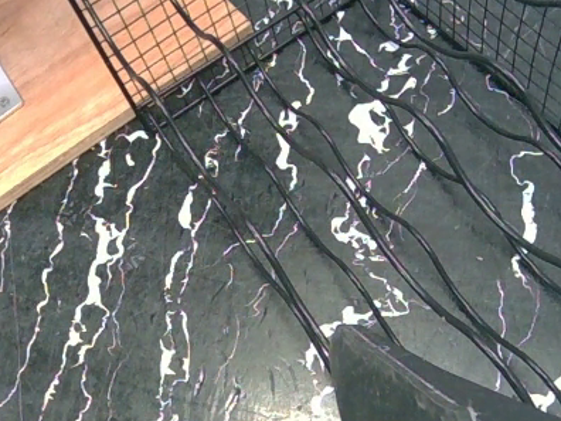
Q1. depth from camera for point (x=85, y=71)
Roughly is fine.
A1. Approximately 46 centimetres

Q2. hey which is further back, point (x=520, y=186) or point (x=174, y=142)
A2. Point (x=174, y=142)

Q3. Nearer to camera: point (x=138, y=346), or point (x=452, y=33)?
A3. Point (x=138, y=346)

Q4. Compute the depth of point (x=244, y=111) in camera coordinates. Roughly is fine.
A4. Approximately 43 centimetres

